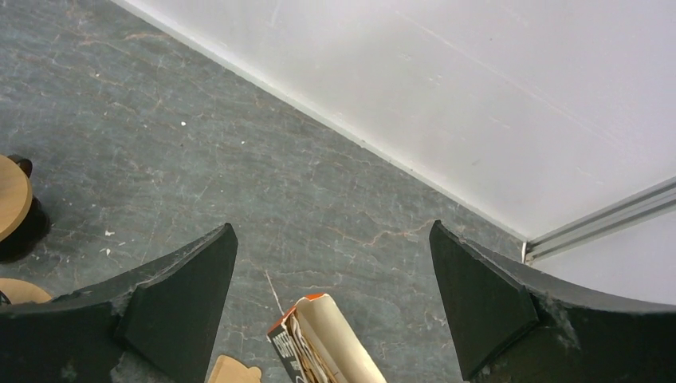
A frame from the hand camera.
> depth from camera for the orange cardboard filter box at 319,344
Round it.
Maybe 36cm.
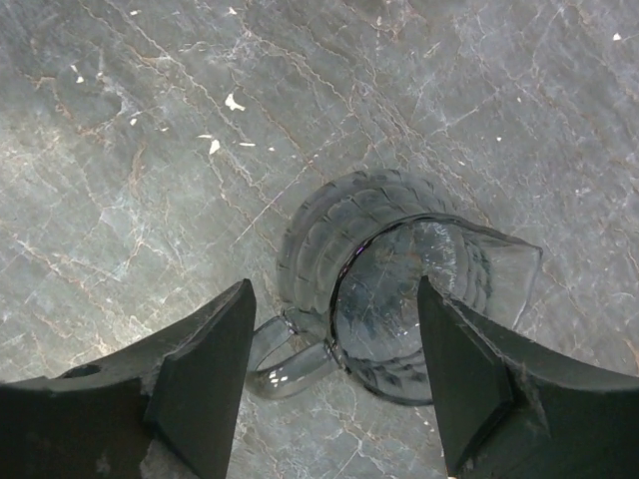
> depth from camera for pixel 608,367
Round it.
Maybe 29cm.
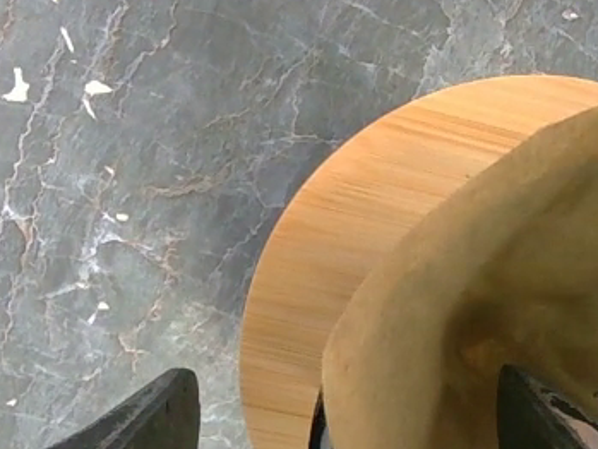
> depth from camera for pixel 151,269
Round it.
Maybe 26cm.
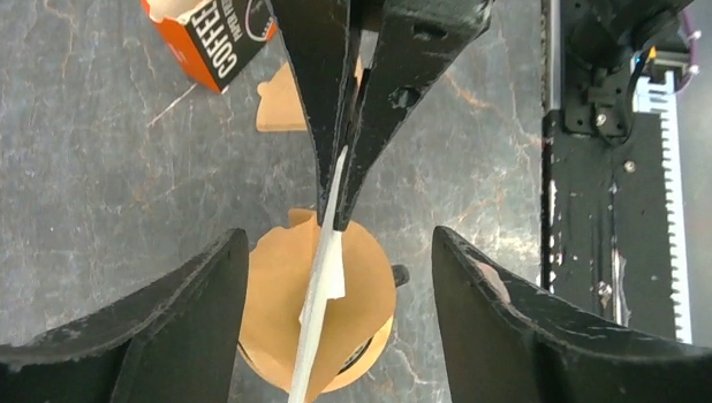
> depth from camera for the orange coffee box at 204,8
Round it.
Maybe 41cm.
